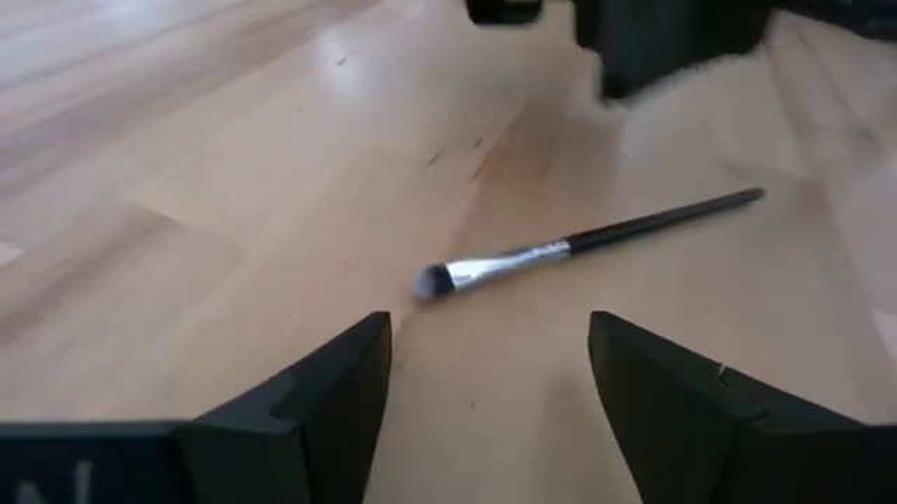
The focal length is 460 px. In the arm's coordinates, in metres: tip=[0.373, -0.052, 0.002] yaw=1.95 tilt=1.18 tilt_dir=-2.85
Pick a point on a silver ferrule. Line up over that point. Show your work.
Silver ferrule: pixel (471, 270)
Going straight down, the gripper lands at: (483, 359)
Error right in the picture ≈ -0.003 m
Error up in the picture ≈ 0.026 m
Picture right, in the arm's axes = (cos(yaw), sin(yaw)) = (cos(1.95), sin(1.95)) = (-0.370, 0.929)
Picture up, in the arm's axes = (-sin(yaw), cos(yaw)) = (-0.929, -0.370)
Move = error right × picture right + error up × picture up = -0.003 × (-0.370, 0.929) + 0.026 × (-0.929, -0.370) = (-0.023, -0.012) m
Goal = tip + move = (0.373, -0.052) + (-0.023, -0.012) = (0.350, -0.064) m
Distance to move = √((-0.023)² + (-0.012)²) = 0.026 m
Already lined up (within 0.02 m)? 0.026 ≥ 0.02, so no
